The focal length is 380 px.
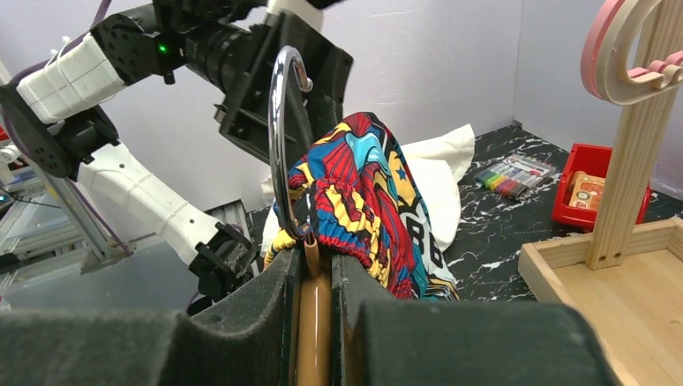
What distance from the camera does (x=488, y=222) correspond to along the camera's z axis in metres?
0.697

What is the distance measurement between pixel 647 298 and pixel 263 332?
0.630 meters

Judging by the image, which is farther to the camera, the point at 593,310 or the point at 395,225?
the point at 593,310

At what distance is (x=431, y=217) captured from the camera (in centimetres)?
68.1

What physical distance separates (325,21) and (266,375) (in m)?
0.782

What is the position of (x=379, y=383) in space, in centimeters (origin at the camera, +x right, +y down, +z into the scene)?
(0.3, 1.6, 3.1)

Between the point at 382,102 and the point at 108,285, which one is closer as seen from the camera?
the point at 108,285

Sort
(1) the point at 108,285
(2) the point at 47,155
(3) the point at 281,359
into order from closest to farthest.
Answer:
(3) the point at 281,359
(2) the point at 47,155
(1) the point at 108,285

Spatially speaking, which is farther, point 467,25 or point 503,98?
point 503,98

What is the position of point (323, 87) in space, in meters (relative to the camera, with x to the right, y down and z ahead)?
(-0.014, -0.083, 0.305)

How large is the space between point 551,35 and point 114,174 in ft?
2.901

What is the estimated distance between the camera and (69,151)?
47.9 centimetres

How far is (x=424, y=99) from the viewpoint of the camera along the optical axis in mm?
913

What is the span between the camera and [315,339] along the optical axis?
0.341 ft

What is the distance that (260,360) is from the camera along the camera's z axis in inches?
2.36

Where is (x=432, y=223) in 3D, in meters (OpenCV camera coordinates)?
(0.160, 0.054, 0.670)

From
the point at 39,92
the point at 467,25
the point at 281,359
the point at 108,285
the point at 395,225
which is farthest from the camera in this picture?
the point at 467,25

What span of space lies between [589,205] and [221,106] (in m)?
0.628

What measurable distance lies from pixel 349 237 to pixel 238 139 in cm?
17.6

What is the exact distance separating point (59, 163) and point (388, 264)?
1.656ft

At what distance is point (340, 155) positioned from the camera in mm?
173

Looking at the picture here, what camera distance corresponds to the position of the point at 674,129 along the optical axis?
657 millimetres

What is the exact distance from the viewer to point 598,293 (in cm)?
53.0
